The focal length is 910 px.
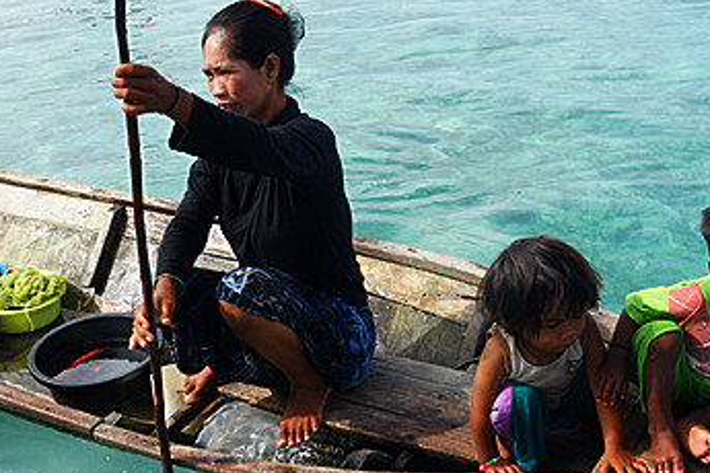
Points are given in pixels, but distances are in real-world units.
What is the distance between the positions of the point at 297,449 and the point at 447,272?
1.05 m

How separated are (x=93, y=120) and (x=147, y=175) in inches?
87.1

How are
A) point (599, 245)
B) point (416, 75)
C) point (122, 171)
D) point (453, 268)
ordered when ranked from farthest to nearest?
1. point (416, 75)
2. point (122, 171)
3. point (599, 245)
4. point (453, 268)

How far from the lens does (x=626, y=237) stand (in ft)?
22.2

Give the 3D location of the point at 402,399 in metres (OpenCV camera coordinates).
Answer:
(0.17, 0.61, 3.41)

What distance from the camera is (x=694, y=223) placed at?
22.9 ft

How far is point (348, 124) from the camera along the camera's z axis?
31.3 feet

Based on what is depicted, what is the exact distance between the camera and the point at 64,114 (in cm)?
1060

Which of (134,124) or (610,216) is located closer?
(134,124)

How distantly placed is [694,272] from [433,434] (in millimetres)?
3695

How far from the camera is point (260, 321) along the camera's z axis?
317 cm

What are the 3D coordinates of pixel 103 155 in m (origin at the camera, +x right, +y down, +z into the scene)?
(-2.61, -0.85, 9.17)

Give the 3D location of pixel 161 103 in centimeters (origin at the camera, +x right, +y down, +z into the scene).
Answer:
(-48, -33, 219)

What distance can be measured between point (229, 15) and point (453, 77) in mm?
8387

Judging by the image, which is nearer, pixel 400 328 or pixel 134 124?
pixel 134 124

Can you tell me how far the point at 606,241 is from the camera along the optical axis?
670cm

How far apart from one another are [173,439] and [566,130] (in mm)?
6420

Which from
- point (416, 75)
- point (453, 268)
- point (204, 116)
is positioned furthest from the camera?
point (416, 75)

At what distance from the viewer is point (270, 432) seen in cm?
339

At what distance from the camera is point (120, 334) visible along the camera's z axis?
4.13 metres

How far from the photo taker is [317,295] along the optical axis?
10.9 ft

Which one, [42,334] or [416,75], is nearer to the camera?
[42,334]

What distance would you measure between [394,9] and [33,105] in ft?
21.1
